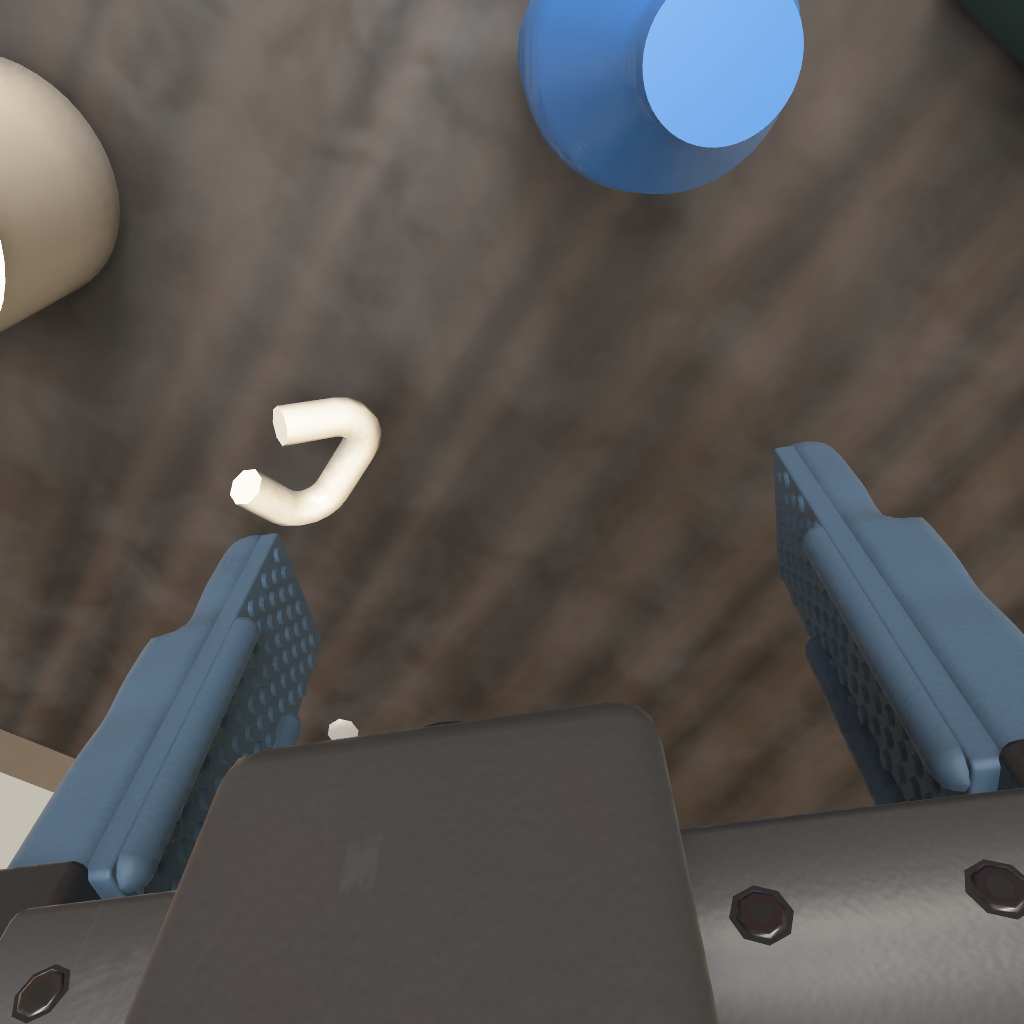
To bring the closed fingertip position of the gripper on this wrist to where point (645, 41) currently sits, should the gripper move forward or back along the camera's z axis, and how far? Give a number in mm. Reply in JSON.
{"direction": "back", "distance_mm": 29}

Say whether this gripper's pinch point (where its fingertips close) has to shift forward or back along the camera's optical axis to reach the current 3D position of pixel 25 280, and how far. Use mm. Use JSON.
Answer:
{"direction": "forward", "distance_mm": 131}

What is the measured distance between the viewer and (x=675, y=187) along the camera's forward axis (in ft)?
0.607

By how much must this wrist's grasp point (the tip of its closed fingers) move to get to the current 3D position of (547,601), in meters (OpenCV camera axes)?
(0.017, 0.044, 0.299)

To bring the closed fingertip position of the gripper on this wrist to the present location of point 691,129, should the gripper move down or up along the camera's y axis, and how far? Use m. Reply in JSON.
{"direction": "up", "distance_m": 0.072}

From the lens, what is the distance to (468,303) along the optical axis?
37.1 cm

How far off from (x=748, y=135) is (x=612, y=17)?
4.4cm

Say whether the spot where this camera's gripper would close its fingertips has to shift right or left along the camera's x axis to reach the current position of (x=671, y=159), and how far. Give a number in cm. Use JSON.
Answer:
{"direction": "right", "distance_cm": 3.1}

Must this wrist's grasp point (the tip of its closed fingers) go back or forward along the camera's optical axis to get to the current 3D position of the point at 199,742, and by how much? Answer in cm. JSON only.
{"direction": "back", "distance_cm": 4.8}

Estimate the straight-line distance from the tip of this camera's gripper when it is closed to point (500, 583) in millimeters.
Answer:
295

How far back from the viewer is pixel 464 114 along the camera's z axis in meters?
0.332

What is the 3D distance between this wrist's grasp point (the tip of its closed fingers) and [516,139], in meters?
0.243

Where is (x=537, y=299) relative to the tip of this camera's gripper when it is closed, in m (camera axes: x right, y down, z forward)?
(0.008, -0.106, 0.212)

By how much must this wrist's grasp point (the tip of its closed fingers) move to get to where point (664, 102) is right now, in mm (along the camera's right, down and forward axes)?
(22, -76, -25)

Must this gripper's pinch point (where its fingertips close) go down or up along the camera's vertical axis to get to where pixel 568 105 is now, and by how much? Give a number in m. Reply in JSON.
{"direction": "up", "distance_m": 0.096}

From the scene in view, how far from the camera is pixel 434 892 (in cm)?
4.5

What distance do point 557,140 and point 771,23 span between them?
70 millimetres

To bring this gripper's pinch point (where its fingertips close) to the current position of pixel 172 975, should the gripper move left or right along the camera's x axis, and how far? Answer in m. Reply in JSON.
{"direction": "left", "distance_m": 0.022}

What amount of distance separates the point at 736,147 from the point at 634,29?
43 mm

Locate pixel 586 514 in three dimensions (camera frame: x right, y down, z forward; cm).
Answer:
(4.0, 0.1, 42.9)
